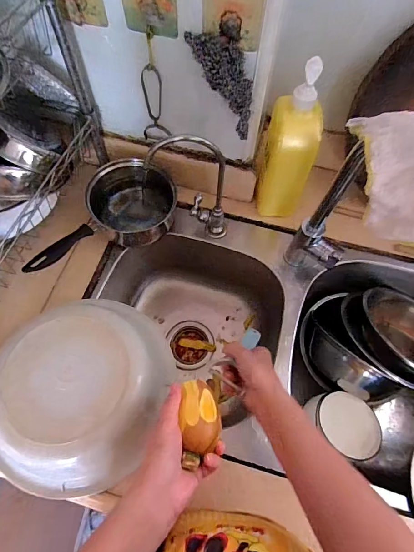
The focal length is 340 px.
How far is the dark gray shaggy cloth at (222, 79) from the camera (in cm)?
46.2
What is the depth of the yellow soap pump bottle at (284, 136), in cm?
55.8
